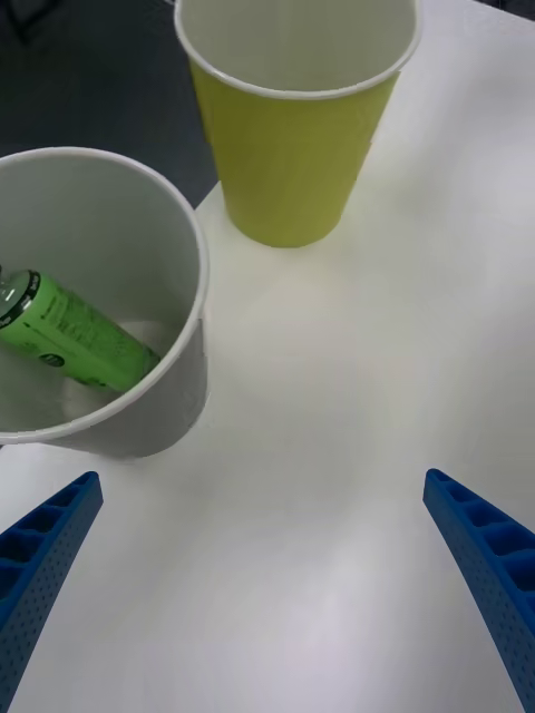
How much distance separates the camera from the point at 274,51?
47.4 centimetres

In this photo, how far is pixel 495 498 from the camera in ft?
1.463

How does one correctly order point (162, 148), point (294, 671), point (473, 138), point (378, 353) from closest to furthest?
point (294, 671), point (378, 353), point (473, 138), point (162, 148)

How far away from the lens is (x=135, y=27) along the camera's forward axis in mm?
1863

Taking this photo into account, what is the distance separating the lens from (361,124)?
38.3 cm

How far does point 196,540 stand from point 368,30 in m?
0.517

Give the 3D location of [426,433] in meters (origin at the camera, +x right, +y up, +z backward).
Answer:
(0.173, -0.081, -0.468)

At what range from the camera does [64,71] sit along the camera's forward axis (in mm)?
1767

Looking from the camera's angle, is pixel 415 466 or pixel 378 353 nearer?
pixel 415 466

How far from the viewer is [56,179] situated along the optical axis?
32.3 cm

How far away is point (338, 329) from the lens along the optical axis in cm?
51.1

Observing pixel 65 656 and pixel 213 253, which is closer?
pixel 65 656

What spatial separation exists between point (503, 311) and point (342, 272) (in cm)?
19.8

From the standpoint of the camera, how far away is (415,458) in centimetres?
45.9

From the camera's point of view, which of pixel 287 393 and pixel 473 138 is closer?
pixel 287 393

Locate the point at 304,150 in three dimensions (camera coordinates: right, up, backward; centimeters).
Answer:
(3.5, 18.5, -38.8)

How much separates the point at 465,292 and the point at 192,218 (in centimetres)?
38.4

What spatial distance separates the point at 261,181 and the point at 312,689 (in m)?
0.475

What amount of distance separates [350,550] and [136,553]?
20.7cm

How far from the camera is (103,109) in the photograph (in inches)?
66.48

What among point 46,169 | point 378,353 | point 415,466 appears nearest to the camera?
point 46,169

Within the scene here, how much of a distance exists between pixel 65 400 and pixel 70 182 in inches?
9.17

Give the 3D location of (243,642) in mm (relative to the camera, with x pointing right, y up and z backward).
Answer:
(-20, -258, -395)
